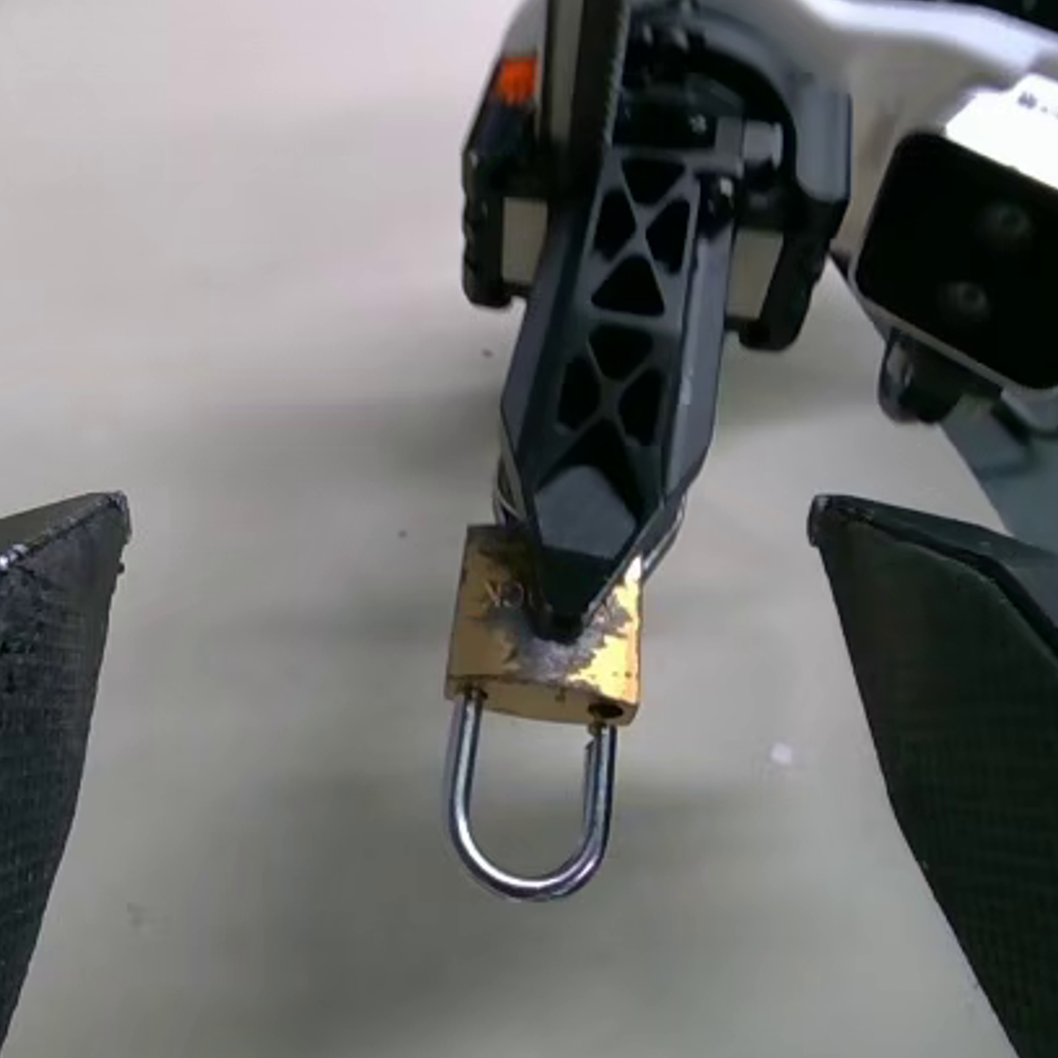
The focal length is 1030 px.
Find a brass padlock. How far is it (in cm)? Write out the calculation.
Location: (506, 667)
Edge pixels: (457, 705), (616, 728)
Apparent size = √((616 − 457)² + (728 − 705)²) = 161 px
True size ≈ 2.1 cm
Depth = focal length × true size / apparent size = 1030 × 2.1 / 161 = 13.4 cm
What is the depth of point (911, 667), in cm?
8.5
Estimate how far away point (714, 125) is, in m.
0.157
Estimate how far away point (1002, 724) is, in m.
0.072
